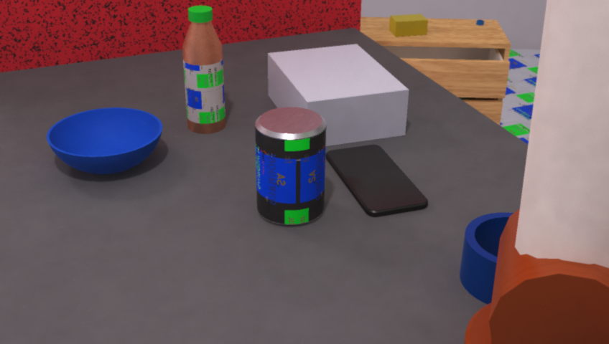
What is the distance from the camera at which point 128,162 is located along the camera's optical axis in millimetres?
884

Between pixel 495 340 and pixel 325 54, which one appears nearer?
pixel 495 340

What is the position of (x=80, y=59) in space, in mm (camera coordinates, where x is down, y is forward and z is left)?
(-183, 1235, 361)

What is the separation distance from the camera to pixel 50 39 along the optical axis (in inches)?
47.33

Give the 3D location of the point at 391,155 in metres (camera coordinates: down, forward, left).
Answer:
(-0.020, 0.963, -0.110)

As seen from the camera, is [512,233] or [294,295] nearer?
[512,233]

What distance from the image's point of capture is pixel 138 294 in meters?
0.713

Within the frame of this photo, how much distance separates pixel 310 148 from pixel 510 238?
251 millimetres

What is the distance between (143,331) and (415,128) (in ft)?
1.662

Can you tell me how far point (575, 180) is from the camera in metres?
0.496

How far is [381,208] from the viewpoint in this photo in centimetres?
83.6

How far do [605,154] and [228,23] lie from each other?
3.009 ft

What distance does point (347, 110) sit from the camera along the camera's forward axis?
968 mm

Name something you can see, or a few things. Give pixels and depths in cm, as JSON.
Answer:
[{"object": "bowl", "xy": [105, 139], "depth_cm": 97.3}, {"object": "phone", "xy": [375, 180], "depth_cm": 89.0}]

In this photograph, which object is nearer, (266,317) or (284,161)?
(266,317)

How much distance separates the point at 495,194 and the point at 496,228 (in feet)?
0.441

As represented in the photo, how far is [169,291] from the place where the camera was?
71.9 centimetres

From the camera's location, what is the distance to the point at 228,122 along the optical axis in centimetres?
104.5
